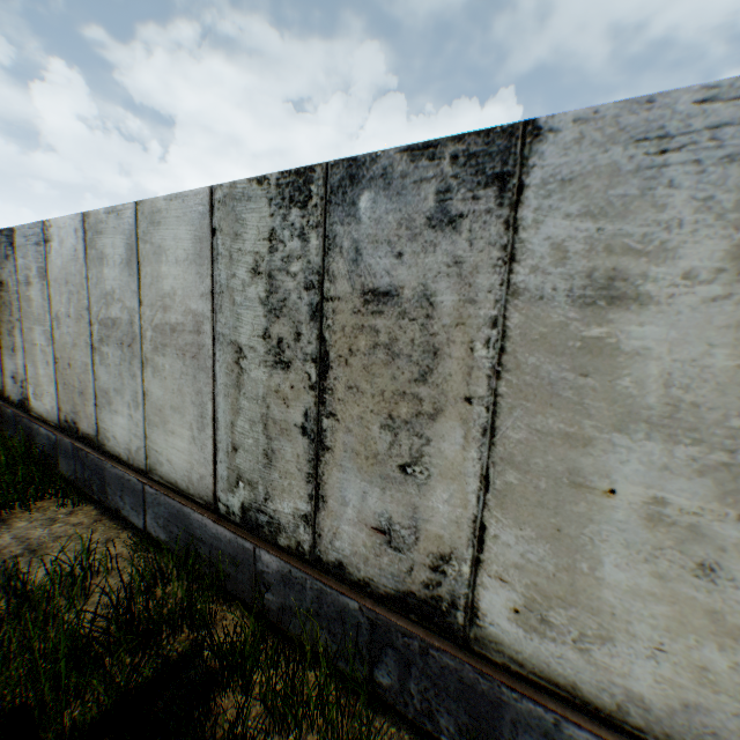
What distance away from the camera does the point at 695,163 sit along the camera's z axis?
149cm

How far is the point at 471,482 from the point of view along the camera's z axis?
2.14m

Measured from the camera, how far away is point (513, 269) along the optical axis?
1.89 metres

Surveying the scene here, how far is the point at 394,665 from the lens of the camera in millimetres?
2523

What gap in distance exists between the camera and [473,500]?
2139mm

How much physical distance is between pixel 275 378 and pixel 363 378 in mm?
831

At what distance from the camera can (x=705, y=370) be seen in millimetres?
1537

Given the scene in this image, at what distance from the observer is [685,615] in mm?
1661

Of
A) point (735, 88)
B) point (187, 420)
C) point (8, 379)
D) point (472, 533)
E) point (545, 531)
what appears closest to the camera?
point (735, 88)

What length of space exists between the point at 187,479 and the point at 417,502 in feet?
8.46

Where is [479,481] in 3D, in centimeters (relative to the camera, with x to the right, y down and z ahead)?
(62, 64, 211)

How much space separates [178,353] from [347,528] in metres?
2.34

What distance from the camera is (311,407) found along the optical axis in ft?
8.99

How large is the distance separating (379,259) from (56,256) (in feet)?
16.5

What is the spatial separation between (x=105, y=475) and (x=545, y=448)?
5165 mm

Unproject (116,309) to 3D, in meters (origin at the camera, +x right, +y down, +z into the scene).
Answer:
(-2.86, -0.68, 4.17)

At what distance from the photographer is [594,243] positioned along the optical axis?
1.70 meters

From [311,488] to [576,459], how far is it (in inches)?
72.1

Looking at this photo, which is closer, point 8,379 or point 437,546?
point 437,546

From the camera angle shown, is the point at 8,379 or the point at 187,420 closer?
the point at 187,420

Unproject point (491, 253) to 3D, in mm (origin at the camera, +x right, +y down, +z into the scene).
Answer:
(641, -611, 1944)

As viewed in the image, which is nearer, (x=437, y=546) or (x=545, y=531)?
(x=545, y=531)

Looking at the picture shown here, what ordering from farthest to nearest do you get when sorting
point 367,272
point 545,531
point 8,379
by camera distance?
point 8,379
point 367,272
point 545,531
